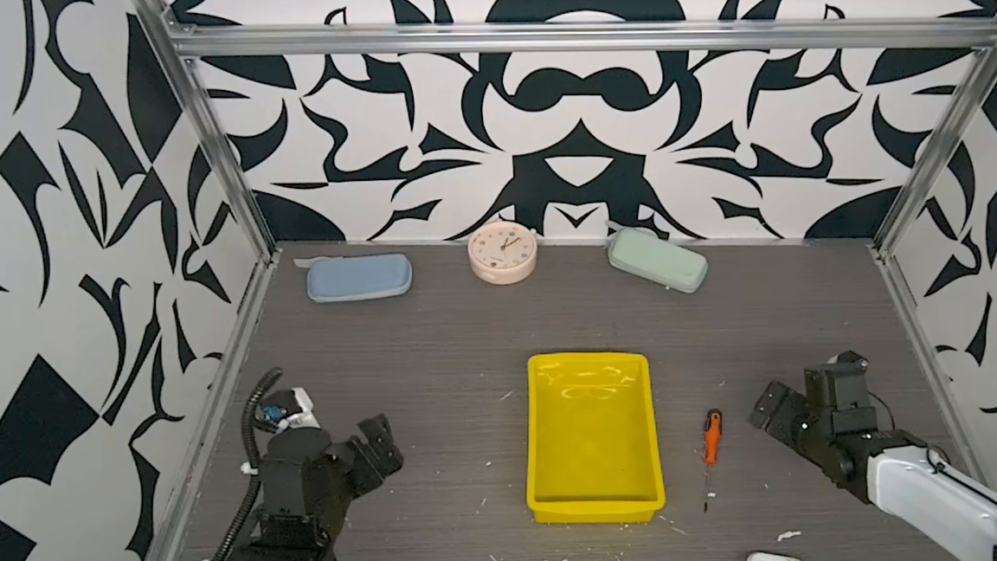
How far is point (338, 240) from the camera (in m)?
1.277
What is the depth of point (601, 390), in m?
1.043
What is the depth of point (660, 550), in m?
0.878
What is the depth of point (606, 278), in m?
1.187
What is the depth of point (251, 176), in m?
1.170
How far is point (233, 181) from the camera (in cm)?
113.7
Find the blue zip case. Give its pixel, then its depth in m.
(358, 275), 1.151 m
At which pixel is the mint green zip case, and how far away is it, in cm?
(667, 262), 118.3 cm
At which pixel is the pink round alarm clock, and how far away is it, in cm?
(501, 253), 118.9 cm
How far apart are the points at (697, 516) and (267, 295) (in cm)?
83.7
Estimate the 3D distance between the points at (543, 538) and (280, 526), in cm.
39.2
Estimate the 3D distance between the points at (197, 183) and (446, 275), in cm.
43.1
